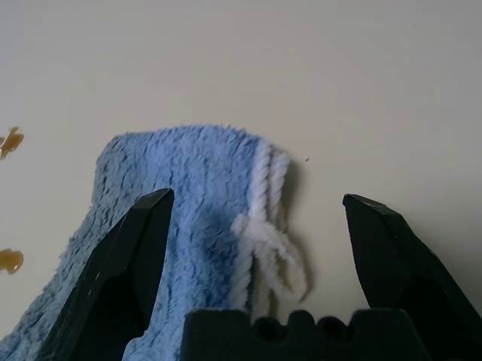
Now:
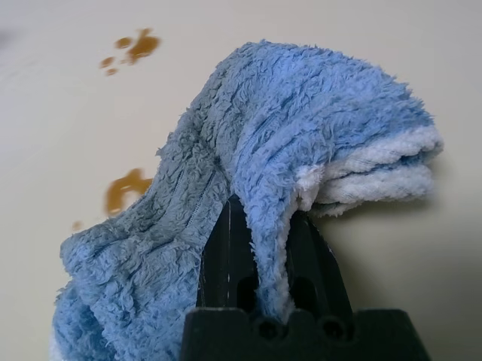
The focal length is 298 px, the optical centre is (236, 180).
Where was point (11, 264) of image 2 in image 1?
out of view
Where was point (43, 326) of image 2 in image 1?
out of view
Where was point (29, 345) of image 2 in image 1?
out of view
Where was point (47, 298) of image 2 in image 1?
out of view
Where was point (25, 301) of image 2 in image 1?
out of view
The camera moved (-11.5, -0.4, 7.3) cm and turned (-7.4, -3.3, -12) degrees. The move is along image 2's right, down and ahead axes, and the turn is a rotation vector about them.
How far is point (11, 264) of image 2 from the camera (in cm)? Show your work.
In image 1: out of view, so can't triangulate
Estimated depth ≈ 16.0 cm
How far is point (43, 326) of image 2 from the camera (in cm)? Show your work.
In image 1: out of view, so can't triangulate
Estimated depth ≈ 13.7 cm
